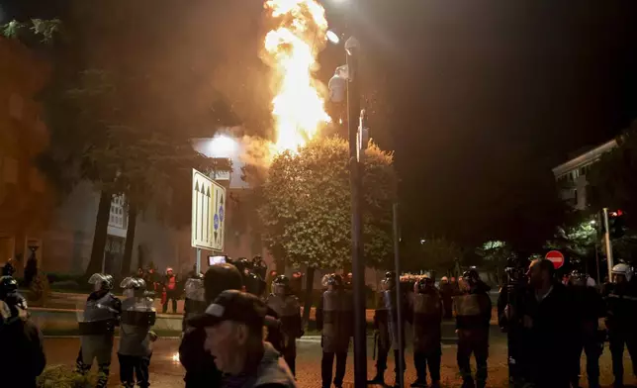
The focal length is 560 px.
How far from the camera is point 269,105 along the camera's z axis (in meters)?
25.2

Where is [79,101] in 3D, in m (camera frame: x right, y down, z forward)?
(-10.45, -4.04, 24.56)

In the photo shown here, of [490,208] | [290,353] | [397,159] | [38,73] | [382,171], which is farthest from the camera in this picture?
[490,208]

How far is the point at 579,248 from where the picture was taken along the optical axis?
160ft

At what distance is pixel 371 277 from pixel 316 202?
22.6 m

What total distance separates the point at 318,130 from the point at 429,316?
1440 centimetres

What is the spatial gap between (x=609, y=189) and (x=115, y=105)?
31.6m

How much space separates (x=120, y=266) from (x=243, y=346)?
36700 mm

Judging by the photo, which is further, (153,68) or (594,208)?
(594,208)

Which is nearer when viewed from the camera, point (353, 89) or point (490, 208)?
point (353, 89)

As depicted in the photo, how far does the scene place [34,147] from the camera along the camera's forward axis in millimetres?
26516

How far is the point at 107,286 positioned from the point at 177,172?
18.4 metres

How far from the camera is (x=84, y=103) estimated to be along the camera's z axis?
24.6 meters

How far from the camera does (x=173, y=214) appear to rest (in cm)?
2819

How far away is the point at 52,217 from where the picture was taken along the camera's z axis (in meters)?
28.7

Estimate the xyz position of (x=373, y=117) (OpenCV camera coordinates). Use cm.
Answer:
(250, -349, 2558)

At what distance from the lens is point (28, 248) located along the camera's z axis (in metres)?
26.6

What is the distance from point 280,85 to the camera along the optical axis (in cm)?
2359

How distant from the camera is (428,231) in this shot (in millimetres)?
37094

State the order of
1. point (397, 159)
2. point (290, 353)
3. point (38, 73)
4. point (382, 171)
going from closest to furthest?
point (290, 353)
point (382, 171)
point (38, 73)
point (397, 159)

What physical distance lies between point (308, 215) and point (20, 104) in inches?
603

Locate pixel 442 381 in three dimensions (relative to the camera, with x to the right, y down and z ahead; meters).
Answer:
(2.28, 3.45, 10.34)

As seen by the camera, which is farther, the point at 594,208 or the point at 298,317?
the point at 594,208
